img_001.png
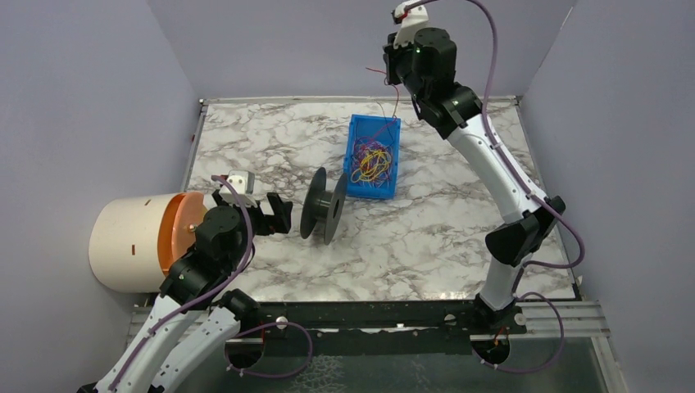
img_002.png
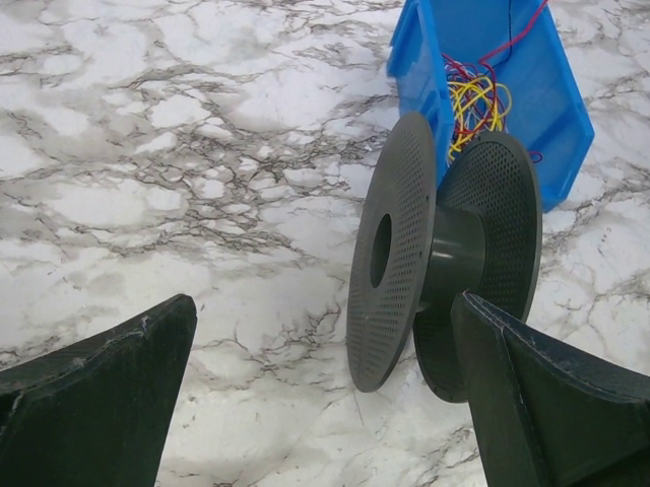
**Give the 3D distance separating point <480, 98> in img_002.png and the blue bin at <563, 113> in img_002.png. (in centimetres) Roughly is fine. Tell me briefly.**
About 12 centimeters apart.

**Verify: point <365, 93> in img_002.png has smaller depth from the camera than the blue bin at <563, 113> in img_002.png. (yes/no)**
No

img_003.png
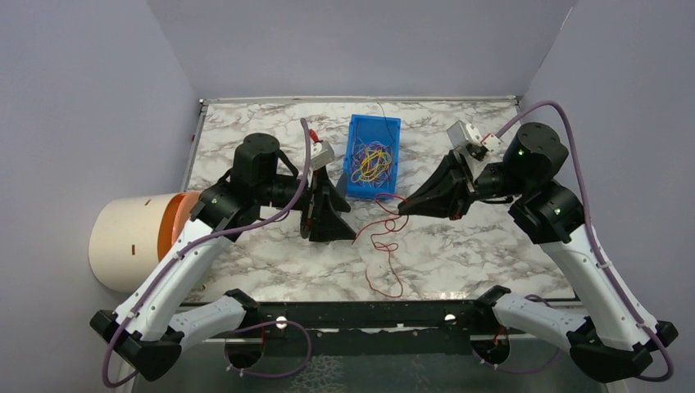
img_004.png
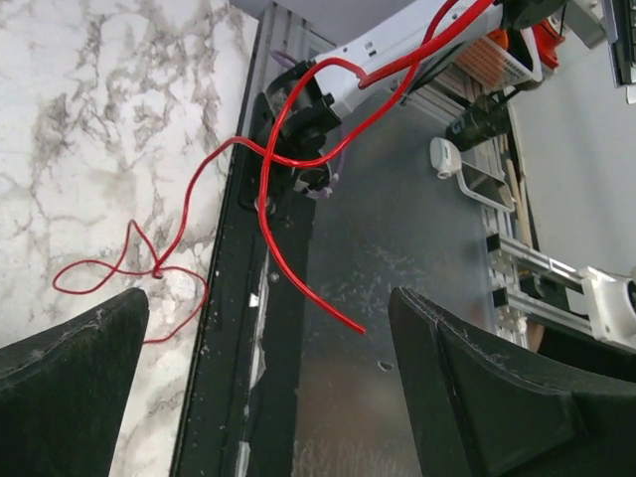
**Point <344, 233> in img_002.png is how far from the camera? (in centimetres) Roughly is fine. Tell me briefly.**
That's 44 centimeters.

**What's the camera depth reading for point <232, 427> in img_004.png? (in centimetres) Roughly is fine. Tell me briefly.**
Approximately 44 centimeters.

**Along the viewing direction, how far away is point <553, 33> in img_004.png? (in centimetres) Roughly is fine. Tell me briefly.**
That's 122 centimeters.

